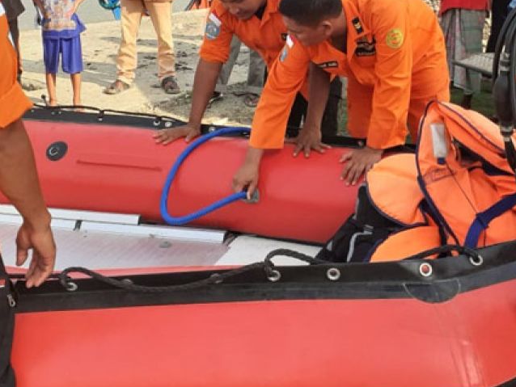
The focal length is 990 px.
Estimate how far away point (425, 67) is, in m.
4.323
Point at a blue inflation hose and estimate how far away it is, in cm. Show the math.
Pixel: (175, 171)
Endpoints: (173, 225), (226, 127)
Size in pixels = √((226 - 173)² + (225 - 127)²) = 111 px
Physical size ≈ 46.2 cm
Distance = focal length × physical size / size in pixels = 990 × 46.2 / 111 = 412.1 cm
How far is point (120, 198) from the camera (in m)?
4.276
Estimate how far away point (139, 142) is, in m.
4.323
